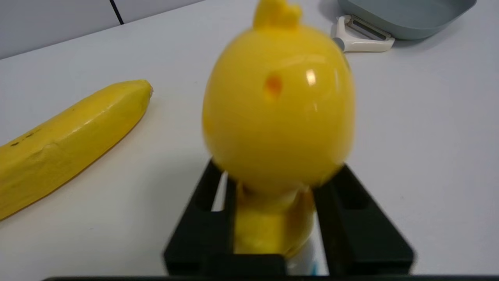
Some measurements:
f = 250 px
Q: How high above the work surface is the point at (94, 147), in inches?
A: Around 0.7in.
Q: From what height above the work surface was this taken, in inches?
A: Around 6.4in.
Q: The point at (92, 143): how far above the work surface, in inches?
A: Around 0.9in.
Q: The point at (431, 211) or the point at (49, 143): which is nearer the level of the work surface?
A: The point at (431, 211).
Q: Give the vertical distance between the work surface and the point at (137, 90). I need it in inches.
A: Around 1.1in.
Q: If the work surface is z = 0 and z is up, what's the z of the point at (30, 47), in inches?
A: Around 0.0in.
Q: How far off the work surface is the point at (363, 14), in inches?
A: Around 0.8in.
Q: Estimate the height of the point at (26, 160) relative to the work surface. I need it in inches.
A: Around 1.4in.
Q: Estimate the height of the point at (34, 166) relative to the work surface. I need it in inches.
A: Around 1.2in.
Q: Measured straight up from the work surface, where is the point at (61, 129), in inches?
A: Around 1.5in.
